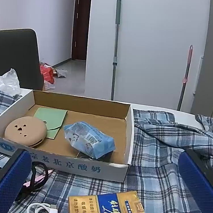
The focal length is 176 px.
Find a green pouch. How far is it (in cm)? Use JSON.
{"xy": [51, 119], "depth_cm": 35.8}
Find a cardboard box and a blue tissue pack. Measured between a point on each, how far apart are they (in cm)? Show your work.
Cardboard box: pixel (58, 161), depth ≈ 23.3 cm
Blue tissue pack: pixel (90, 140), depth ≈ 24.5 cm
Gap across the image ≈ 5.4 cm
Depth gap = 24.5 - 23.3 = 1.2 cm
Total distance = √(gap across the image² + depth gap²) = √(5.4² + 1.2²) = 5.5 cm
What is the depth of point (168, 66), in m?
1.32
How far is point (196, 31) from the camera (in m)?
1.16
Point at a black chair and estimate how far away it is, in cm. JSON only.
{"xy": [14, 59], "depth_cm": 100.6}
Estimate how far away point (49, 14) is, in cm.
285.1
